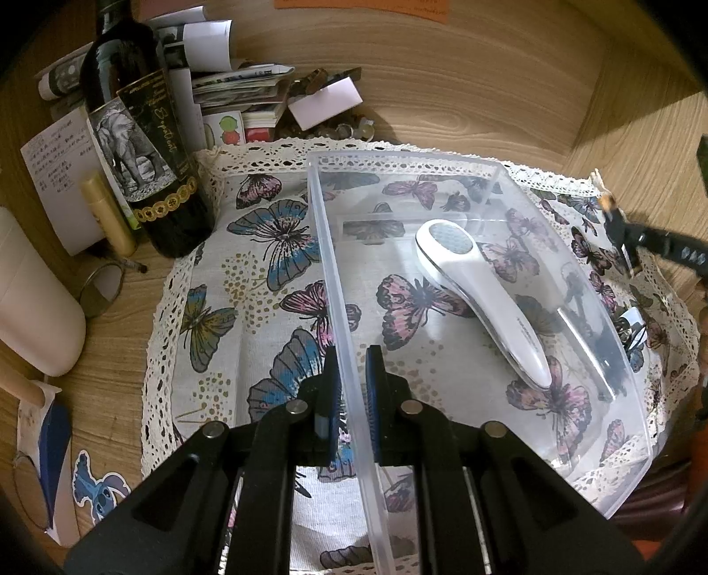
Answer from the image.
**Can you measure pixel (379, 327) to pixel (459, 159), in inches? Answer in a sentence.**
The segment joining pixel (379, 327) and pixel (459, 159) has a length of 5.5 in.

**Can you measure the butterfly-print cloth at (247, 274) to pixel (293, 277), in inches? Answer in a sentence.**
The segment joining the butterfly-print cloth at (247, 274) and pixel (293, 277) has a length of 1.4 in.

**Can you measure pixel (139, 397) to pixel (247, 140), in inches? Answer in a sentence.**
The segment joining pixel (139, 397) and pixel (247, 140) has a length of 9.3 in.

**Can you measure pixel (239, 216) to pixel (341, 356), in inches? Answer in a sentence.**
The segment joining pixel (239, 216) and pixel (341, 356) has a length of 7.7 in.

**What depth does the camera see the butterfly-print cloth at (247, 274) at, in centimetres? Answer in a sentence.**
In camera coordinates, the butterfly-print cloth at (247, 274) has a depth of 19.6 cm.

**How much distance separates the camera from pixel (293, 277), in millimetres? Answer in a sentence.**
The distance between the lens and pixel (293, 277) is 196 mm.

